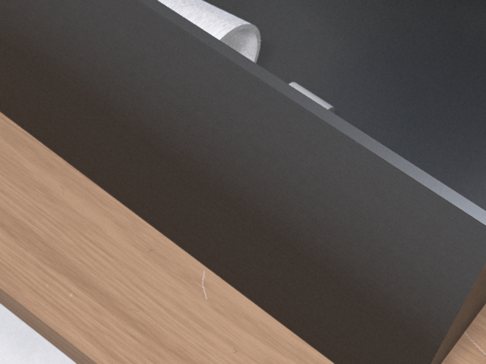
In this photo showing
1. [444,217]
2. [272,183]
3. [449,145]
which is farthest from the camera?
[449,145]

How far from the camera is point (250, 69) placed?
13.02 inches

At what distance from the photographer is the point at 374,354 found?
41.3 centimetres

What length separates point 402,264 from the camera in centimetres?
34.7

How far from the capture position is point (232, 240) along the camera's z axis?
1.423 ft

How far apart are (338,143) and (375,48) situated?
256 mm

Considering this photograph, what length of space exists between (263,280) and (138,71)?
0.122 metres

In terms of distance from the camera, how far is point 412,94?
545 millimetres

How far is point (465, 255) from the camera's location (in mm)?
316

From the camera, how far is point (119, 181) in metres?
0.478

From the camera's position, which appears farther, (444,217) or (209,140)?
(209,140)

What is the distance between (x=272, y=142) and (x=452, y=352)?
17.3 centimetres

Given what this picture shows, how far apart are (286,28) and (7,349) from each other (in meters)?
0.688

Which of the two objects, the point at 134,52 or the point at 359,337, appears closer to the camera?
the point at 134,52

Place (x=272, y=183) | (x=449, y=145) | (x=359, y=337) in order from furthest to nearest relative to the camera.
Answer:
(x=449, y=145) → (x=359, y=337) → (x=272, y=183)

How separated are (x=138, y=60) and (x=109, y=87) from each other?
0.129 feet

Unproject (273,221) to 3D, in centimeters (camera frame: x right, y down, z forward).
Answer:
(1.3, 1.7, 39.3)

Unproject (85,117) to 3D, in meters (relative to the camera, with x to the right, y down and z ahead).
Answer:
(-0.078, -0.032, 0.453)

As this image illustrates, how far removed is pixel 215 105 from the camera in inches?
14.22

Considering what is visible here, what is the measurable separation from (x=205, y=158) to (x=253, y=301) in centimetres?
10.1

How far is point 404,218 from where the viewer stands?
1.068 feet

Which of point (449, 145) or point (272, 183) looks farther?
point (449, 145)

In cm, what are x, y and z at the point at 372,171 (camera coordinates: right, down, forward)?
(4.5, -0.4, 32.0)
